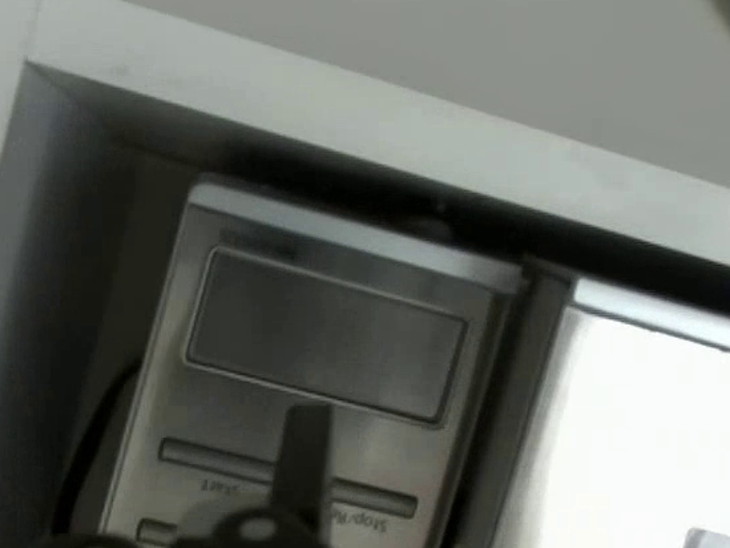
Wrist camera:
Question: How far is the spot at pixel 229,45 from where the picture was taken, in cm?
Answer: 22.1

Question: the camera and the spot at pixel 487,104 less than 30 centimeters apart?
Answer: no

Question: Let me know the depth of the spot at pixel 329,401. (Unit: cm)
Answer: 24.0

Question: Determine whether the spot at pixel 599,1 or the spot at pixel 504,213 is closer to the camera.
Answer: spot at pixel 504,213

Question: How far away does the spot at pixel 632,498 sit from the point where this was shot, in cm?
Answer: 25.4

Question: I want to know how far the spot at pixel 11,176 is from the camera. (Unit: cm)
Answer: 23.0

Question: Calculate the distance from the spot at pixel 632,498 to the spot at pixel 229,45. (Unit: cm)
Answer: 15.3

